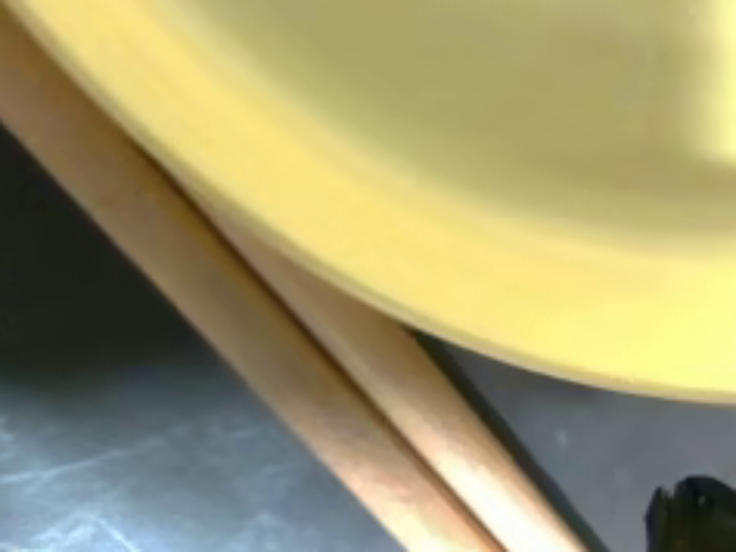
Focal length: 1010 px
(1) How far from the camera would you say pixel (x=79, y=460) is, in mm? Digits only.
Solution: 101
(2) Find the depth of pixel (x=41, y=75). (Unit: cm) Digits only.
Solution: 9
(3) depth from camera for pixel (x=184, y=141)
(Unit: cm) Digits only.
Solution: 8
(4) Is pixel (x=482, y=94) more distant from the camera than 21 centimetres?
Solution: no
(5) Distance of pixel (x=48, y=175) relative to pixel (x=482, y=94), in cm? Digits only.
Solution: 4
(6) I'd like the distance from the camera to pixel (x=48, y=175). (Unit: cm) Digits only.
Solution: 9
